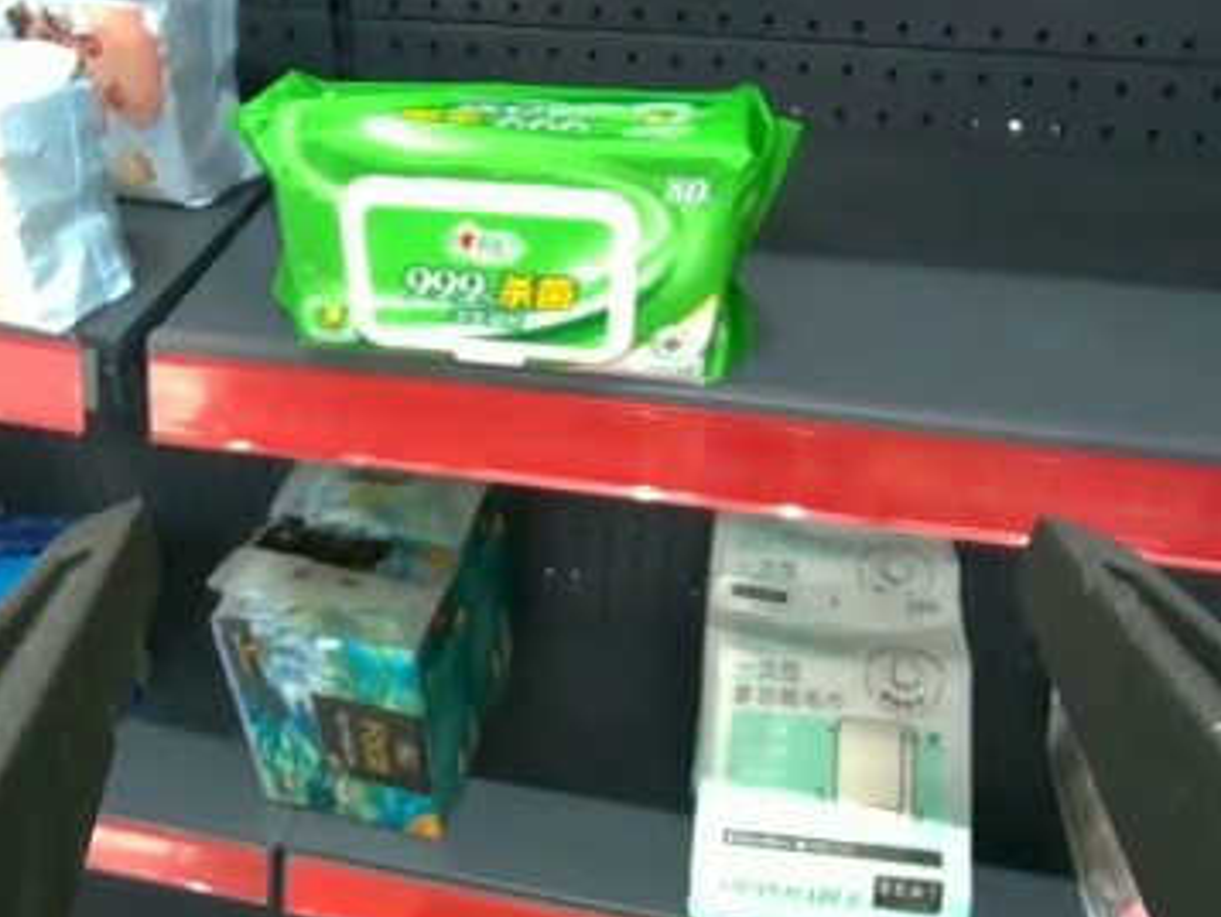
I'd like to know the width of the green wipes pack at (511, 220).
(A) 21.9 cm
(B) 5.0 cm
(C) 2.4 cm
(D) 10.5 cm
(D) 10.5 cm
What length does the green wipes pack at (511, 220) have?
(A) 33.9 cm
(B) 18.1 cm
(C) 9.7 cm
(B) 18.1 cm
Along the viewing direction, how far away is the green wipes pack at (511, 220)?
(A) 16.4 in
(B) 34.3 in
(A) 16.4 in
